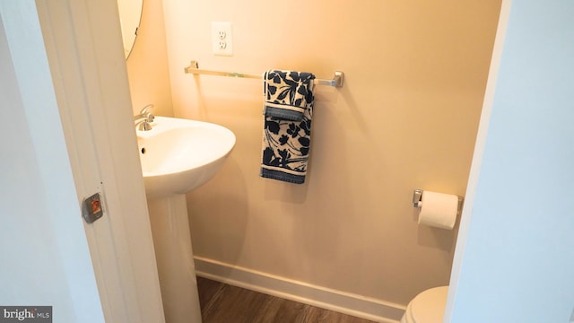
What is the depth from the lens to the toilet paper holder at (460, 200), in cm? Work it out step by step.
Edge pixels: (412, 198), (463, 205)
Actual size across the view ≈ 21.2 cm
Size in the image = √((463 - 412)² + (205 - 198)²) = 51 px
Focal length ≈ 390 px
Distance from the camera = focal length · actual size / size in the image = 390 · 21.2 / 51 = 162.1 cm
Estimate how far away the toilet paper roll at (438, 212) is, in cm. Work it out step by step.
Edge pixels: (418, 205), (458, 211)
Actual size across the view ≈ 15.7 cm
Size in the image = √((458 - 418)² + (211 - 205)²) = 40 px
Distance from the camera = focal length · actual size / size in the image = 390 · 15.7 / 40 = 153.1 cm
